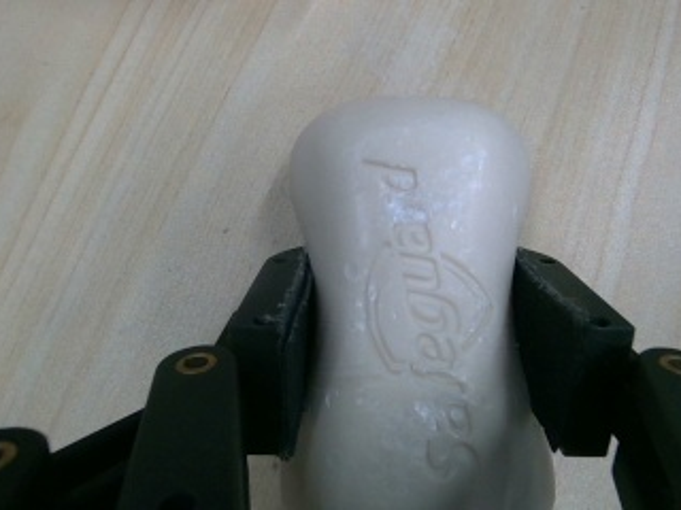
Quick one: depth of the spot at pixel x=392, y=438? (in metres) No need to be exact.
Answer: About 0.07 metres.
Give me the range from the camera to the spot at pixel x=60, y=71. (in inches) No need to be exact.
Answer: The camera is 5 inches from the spot at pixel x=60, y=71.
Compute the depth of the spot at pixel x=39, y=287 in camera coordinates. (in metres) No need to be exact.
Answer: Roughly 0.12 metres from the viewpoint.
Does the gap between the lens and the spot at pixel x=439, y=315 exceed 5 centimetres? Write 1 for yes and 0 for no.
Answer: 1
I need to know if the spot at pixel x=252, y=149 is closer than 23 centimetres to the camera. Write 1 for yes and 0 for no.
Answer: 1
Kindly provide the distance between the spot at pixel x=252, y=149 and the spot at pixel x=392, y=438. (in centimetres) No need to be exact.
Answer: Roughly 8 centimetres in a straight line.
